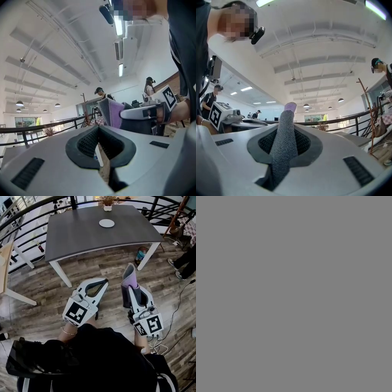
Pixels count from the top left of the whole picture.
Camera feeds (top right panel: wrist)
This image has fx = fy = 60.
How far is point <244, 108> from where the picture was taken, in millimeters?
5328mm

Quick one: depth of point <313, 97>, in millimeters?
6664mm

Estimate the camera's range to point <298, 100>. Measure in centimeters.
738.3cm

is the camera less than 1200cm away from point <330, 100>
yes

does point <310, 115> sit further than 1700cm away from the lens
no

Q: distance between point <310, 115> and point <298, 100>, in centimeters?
253.3cm

